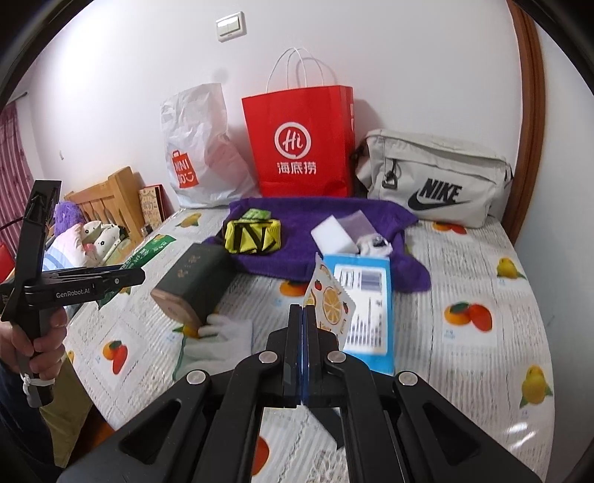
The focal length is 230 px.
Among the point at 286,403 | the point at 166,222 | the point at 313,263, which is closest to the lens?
the point at 286,403

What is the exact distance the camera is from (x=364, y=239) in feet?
1.21

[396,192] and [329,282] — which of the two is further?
[396,192]

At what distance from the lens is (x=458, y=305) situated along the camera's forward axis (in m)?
0.28

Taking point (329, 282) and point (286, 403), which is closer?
point (286, 403)

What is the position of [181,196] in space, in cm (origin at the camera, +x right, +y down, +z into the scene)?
(-35.6, -16.6, 59.6)

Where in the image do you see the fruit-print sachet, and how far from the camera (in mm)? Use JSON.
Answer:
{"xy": [327, 297], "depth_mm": 149}

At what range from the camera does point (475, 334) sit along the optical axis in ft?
0.76

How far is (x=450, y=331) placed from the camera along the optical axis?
0.25m

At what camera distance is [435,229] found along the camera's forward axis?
16.75 inches

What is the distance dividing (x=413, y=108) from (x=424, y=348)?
1.712 feet

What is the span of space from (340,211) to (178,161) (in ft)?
1.38

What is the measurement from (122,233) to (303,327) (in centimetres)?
138.6

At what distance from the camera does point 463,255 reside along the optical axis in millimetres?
355

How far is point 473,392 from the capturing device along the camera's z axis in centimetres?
17.4

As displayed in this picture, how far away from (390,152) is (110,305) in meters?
0.66

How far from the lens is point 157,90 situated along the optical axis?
550 millimetres

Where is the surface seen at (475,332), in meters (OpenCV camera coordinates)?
(0.240, 0.110, 0.233)
